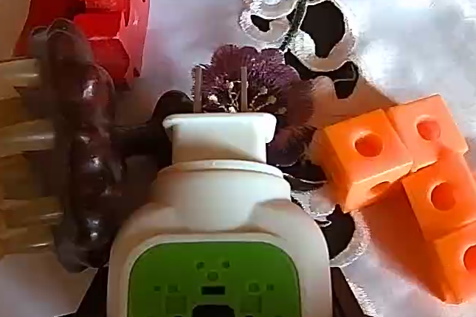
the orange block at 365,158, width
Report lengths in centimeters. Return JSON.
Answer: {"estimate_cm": 2.3}
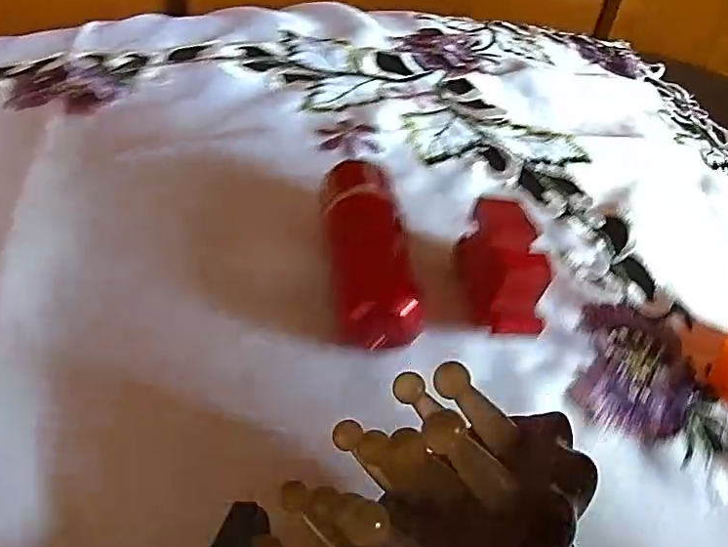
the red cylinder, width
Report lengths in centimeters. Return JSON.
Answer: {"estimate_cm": 2.3}
